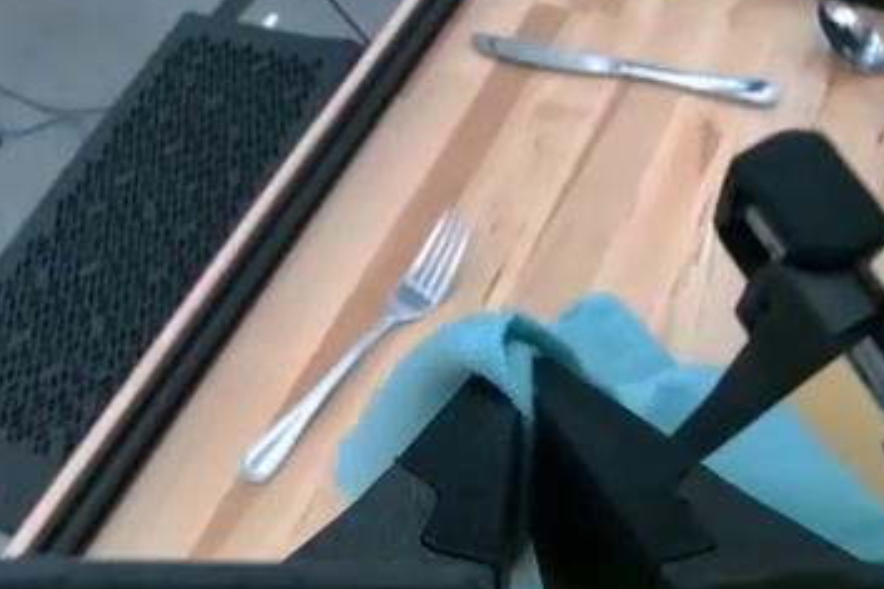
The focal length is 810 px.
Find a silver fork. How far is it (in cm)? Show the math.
Location: (429, 279)
Edge pixels: (256, 482), (467, 227)
Apparent size = √((467 - 256)² + (482 - 227)²) = 331 px
Real size ≈ 19.6 cm
Depth = focal length × real size / apparent size = 810 × 19.6 / 331 = 48.0 cm
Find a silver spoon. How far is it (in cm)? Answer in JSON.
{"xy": [852, 38], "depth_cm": 54.6}
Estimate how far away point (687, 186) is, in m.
0.513
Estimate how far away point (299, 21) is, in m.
1.781
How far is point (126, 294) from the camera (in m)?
0.775
